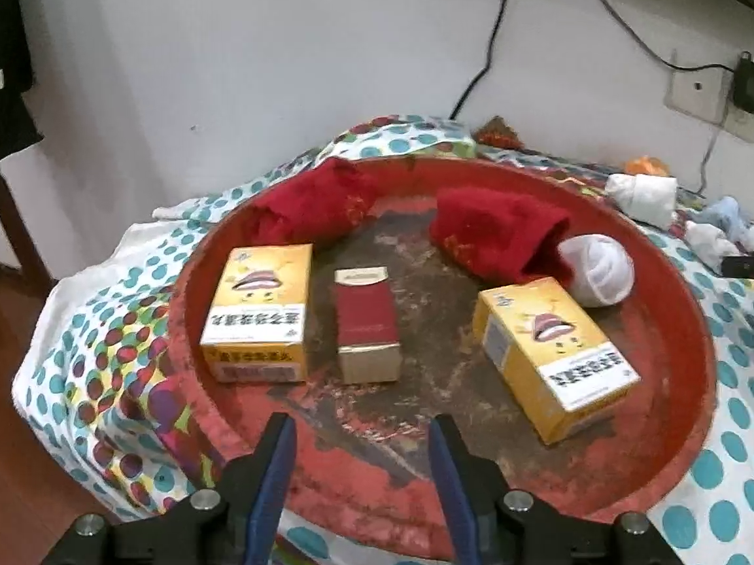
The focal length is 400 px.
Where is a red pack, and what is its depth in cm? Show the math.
Location: (368, 323)
Endpoints: (338, 328), (396, 324)
Apparent span = √((396 − 338)² + (328 − 324)²) = 58 px
Actual span ≈ 2.8 cm
Distance = focal length × actual span / apparent span = 400 × 2.8 / 58 = 19.3 cm
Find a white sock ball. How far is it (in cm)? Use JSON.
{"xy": [598, 270], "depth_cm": 21.5}
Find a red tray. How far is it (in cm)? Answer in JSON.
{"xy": [687, 321], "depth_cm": 19.1}
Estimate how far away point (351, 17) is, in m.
0.433
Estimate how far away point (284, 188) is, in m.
0.253
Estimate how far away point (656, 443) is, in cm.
15.9
